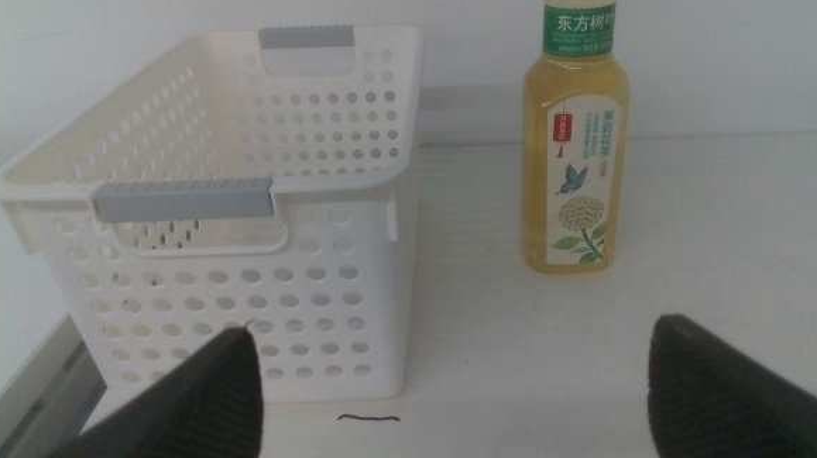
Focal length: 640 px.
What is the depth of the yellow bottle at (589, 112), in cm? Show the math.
Real size ≈ 6.1 cm
Opposite edges: (523, 111), (628, 113)
Apparent size = √((628 − 523)² + (113 − 111)²) = 105 px
Distance = focal length × real size / apparent size = 640 × 6.1 / 105 = 37.2 cm
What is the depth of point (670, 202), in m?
0.52
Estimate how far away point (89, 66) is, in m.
0.61
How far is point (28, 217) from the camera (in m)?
0.27
